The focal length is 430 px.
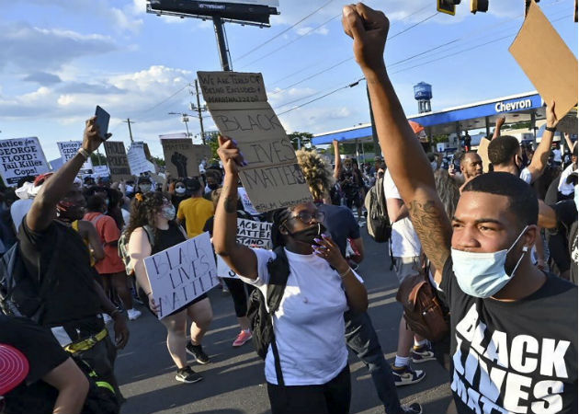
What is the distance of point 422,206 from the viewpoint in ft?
5.57

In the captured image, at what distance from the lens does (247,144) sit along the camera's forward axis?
86.0 inches

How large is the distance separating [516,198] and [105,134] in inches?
91.2

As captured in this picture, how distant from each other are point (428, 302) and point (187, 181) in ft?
16.7

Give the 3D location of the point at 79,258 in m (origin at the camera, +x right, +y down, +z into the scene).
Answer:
(-1.34, 0.33, 2.73)

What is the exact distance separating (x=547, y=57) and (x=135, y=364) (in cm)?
466

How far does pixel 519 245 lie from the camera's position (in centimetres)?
141

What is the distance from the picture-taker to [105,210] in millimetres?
6250

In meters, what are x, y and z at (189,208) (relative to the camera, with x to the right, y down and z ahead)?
(-1.40, 0.02, 6.03)

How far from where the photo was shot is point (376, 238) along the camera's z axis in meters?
4.18

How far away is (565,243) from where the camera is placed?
10.6 feet

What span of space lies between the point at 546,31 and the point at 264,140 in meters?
1.38

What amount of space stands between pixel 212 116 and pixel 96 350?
5.62 ft

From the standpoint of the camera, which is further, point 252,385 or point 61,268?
point 252,385

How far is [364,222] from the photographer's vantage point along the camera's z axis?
1215cm

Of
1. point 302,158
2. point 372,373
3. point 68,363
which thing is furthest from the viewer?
point 302,158

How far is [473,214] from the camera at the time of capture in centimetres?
142

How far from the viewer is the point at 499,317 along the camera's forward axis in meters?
1.43

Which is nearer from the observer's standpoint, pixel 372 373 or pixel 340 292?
pixel 340 292

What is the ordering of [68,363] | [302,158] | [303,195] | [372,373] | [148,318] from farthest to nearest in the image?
[148,318], [302,158], [372,373], [303,195], [68,363]

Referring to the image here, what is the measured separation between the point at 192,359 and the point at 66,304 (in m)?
2.41

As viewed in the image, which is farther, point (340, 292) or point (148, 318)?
point (148, 318)

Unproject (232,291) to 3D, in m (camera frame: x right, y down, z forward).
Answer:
(-0.64, 0.93, 4.77)
